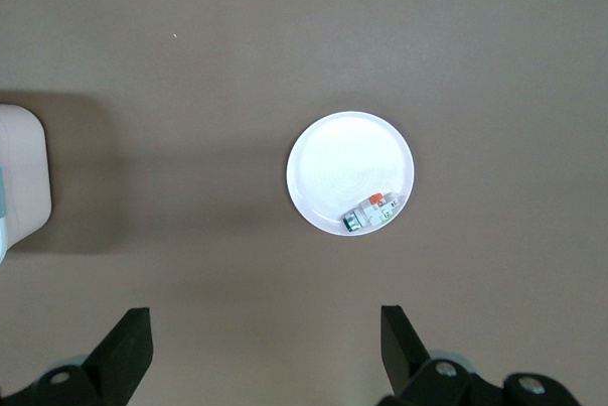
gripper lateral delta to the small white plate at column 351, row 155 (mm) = right: 103
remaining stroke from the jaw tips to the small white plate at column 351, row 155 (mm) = 419
